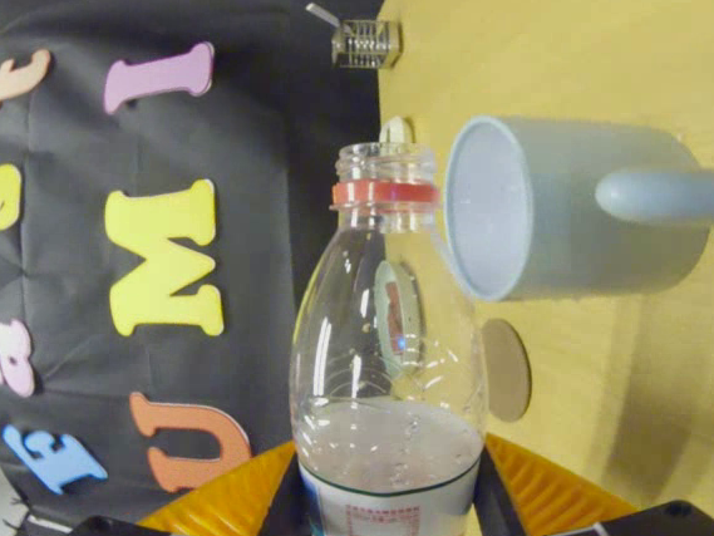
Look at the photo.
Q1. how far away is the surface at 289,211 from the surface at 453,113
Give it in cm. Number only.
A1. 44.0

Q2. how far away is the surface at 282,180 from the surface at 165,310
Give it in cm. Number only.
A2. 40.3

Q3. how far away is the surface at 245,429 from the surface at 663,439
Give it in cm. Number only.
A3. 84.7

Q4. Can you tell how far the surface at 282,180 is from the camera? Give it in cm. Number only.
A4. 80.1

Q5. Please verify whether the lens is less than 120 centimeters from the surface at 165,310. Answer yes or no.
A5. yes

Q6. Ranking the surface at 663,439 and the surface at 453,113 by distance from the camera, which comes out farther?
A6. surface at 453,113

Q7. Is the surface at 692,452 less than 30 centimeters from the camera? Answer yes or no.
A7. yes

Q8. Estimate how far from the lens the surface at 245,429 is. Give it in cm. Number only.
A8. 83.1

